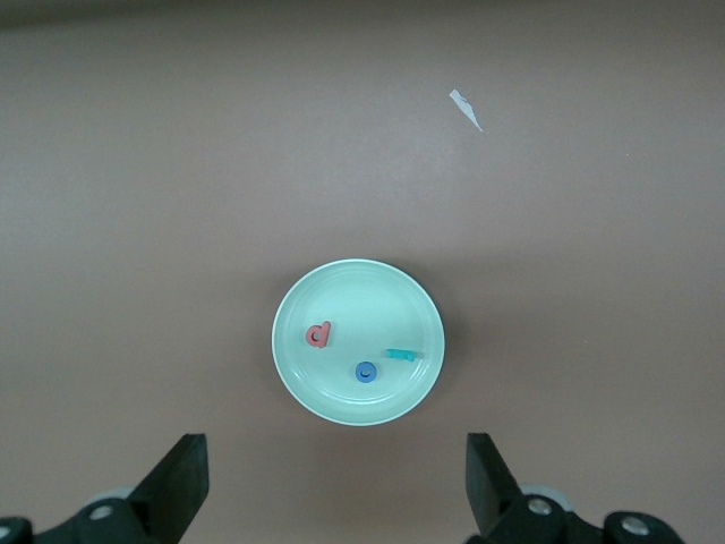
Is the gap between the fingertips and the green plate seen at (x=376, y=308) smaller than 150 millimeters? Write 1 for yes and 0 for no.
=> 0
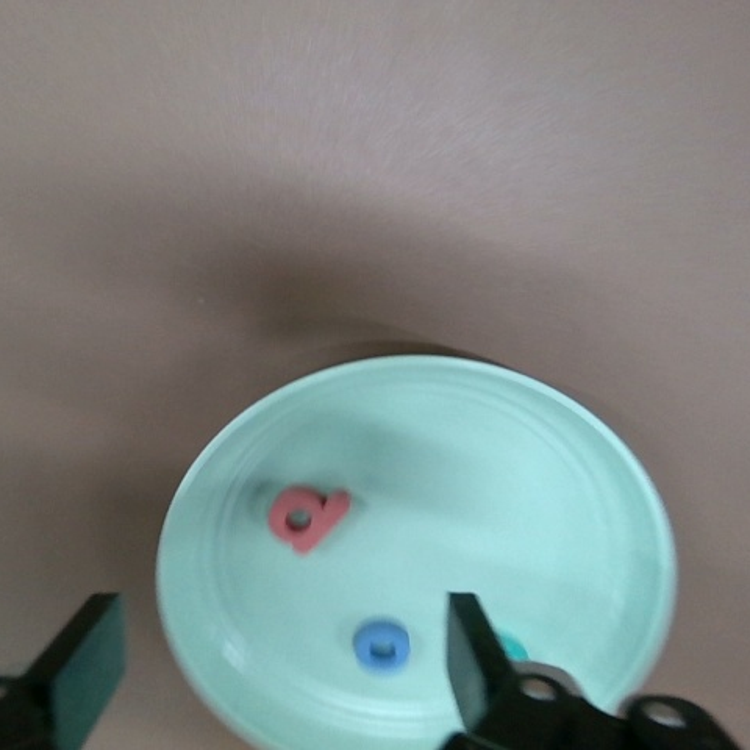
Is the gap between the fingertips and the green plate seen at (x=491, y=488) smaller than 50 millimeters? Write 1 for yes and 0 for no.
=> 0
